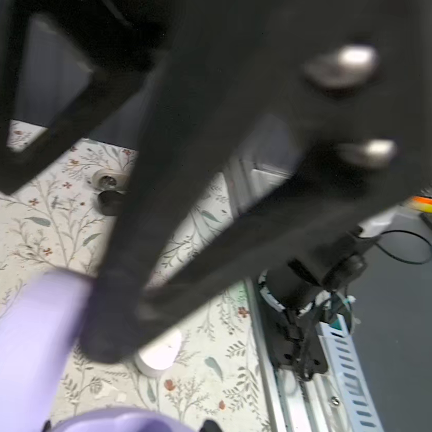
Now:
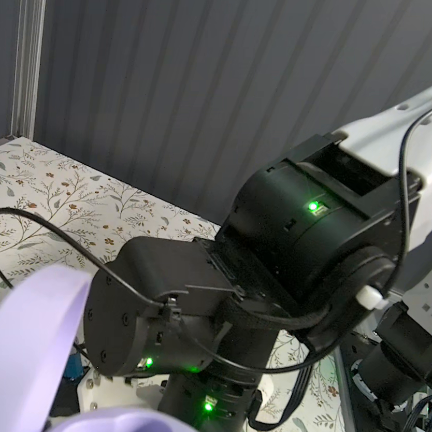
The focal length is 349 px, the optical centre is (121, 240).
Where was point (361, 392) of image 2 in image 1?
[269, 305]
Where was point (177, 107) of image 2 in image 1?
out of view
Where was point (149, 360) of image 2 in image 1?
moved
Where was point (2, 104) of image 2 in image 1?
out of view
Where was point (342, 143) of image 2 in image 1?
moved
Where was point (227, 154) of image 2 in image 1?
hidden
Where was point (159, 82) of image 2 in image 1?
out of view
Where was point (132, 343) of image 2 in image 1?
moved
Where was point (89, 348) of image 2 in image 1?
moved
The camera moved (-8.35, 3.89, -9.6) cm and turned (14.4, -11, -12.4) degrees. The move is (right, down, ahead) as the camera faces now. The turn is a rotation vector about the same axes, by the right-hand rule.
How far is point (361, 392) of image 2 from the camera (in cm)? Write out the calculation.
Match in image 1: (269, 305)
Lens distortion: small, but non-square pixels can throw off triangulation
Depth by eye: about 46.8 cm
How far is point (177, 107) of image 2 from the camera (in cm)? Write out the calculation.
Match in image 1: out of view, so can't triangulate
Depth by eye: about 71.2 cm
